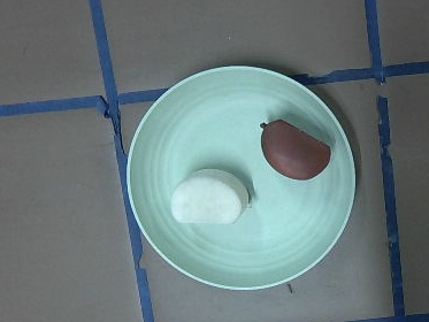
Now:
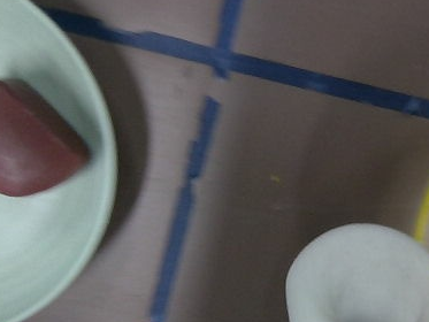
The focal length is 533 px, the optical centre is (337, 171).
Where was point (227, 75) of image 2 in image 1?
[384, 80]
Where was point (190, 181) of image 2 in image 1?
[384, 148]
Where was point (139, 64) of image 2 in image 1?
[335, 91]
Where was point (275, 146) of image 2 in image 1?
[425, 111]
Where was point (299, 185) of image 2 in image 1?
out of view
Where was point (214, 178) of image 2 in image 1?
[396, 143]
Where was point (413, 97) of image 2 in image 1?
out of view
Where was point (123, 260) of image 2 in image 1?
[359, 209]
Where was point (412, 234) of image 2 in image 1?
out of view
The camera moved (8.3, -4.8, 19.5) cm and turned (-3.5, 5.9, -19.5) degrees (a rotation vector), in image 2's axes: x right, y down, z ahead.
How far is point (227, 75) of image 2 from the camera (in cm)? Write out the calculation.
Same point in image 1: (384, 80)
Lens distortion: small
With the camera's turn undone = (384, 80) rotated by (3.5, -5.9, 19.5) degrees = (364, 59)
Disparity in x = 364 − 227 = 137 px
Pixels from centre = 364 − 337 = 27 px
Depth = (focal length × move right − pixels from centre × move ahead) ÷ disparity = (533 × 8.3 − 27 × 19.5) ÷ 137 = (4423.9 − 526.5) ÷ 137 = 3897.4 ÷ 137 = 28.4 cm
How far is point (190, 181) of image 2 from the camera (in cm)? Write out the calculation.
Same point in image 1: (384, 148)
Lens distortion: small
With the camera's turn undone = (384, 148) rotated by (3.5, -5.9, 19.5) degrees = (341, 124)
Disparity in x = 341 − 190 = 151 px
Pixels from centre = 341 − 337 = 4 px
Depth = (focal length × move right − pixels from centre × move ahead) ÷ disparity = (533 × 8.3 − 4 × 19.5) ÷ 151 = (4423.9 − 78) ÷ 151 = 4345.9 ÷ 151 = 28.8 cm
